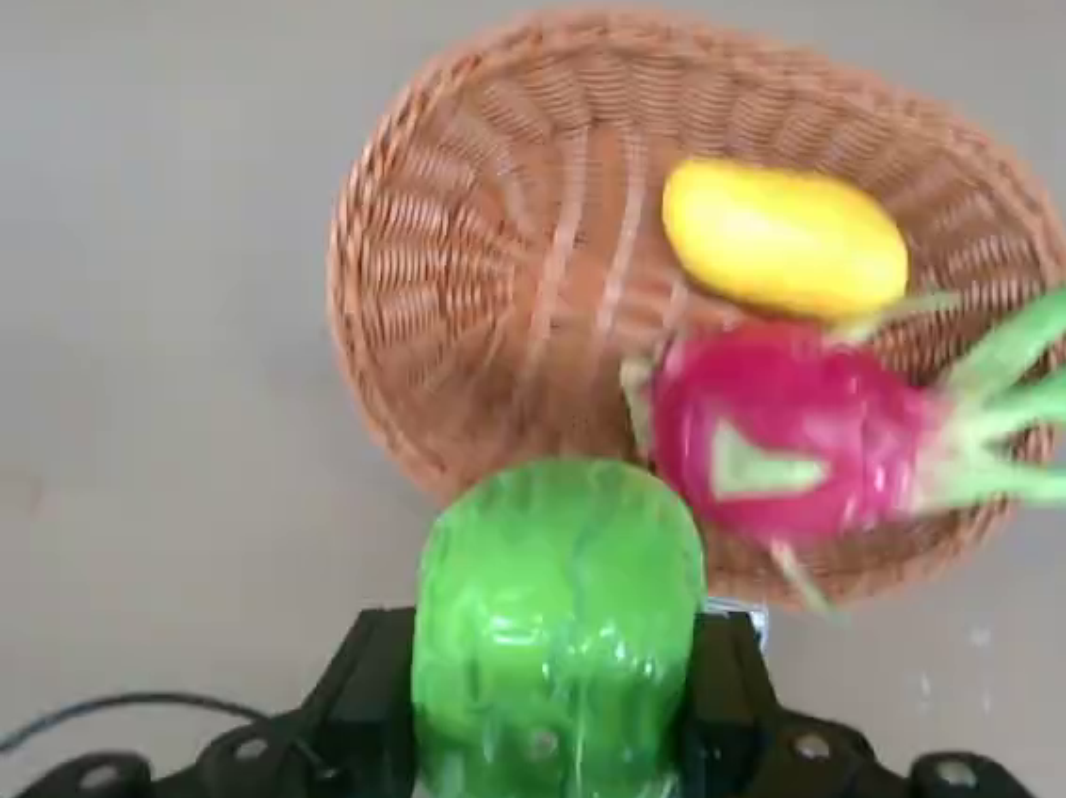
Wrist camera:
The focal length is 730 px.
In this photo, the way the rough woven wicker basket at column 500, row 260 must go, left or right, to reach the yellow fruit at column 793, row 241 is right.
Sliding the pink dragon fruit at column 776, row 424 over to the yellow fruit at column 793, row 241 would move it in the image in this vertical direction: up.
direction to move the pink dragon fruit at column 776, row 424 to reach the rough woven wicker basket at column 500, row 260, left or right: left
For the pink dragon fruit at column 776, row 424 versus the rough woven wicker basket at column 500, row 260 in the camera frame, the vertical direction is down.
